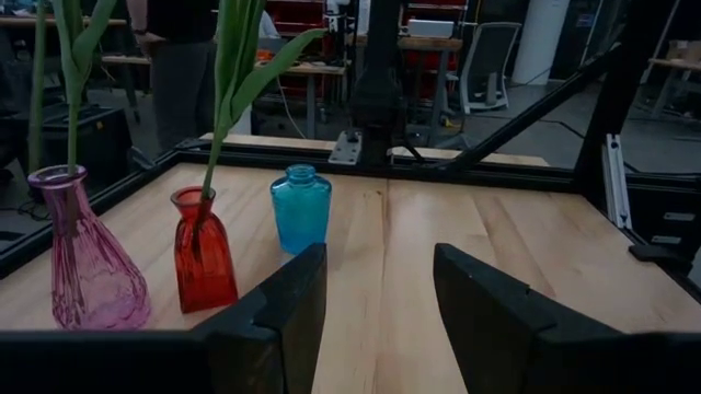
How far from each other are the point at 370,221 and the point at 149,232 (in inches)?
11.22

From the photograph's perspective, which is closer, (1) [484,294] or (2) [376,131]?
(1) [484,294]

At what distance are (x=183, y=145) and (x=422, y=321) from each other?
22.09 inches

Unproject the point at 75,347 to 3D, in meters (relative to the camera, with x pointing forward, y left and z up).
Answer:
(0.035, 0.027, -0.015)

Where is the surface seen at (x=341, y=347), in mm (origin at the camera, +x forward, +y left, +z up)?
(301, 10, -125)

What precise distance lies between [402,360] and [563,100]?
465 millimetres

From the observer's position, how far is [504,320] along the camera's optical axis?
0.221 feet

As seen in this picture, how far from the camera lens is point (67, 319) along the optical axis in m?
0.282

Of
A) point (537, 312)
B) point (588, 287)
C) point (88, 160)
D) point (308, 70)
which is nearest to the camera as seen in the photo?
point (537, 312)

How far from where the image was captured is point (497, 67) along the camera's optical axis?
2.891 metres

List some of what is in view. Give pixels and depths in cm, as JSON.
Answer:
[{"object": "red vase", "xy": [203, 252], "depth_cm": 31.7}, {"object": "blue vase", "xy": [300, 208], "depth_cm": 39.1}, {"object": "pink vase", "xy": [89, 257], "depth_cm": 27.9}]

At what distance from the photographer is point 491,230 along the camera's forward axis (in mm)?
482

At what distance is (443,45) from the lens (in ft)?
7.931

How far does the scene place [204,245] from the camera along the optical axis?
1.036 feet

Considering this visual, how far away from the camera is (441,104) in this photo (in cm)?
293.3

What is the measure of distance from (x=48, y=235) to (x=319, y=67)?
2.323 meters

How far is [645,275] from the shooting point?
0.406 m

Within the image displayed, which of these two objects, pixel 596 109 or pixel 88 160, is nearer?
pixel 596 109
